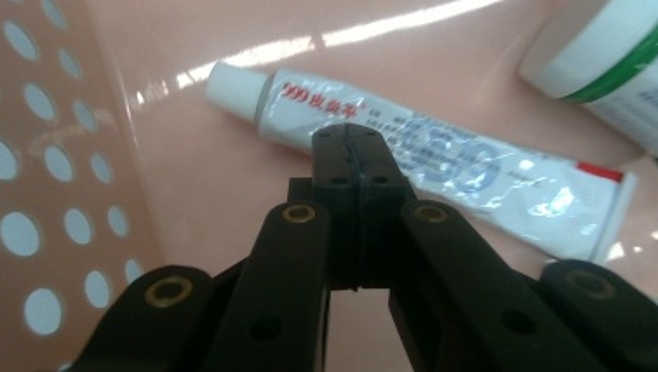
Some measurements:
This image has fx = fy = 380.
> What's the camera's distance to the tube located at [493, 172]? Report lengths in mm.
112 mm.
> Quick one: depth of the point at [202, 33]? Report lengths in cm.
12.5 cm.
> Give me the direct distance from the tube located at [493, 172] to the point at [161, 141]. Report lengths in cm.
10.6 cm.
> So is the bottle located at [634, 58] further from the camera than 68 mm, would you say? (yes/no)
Yes.
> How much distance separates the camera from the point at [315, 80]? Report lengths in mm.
112 mm.
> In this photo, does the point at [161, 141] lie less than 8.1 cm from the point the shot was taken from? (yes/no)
No.
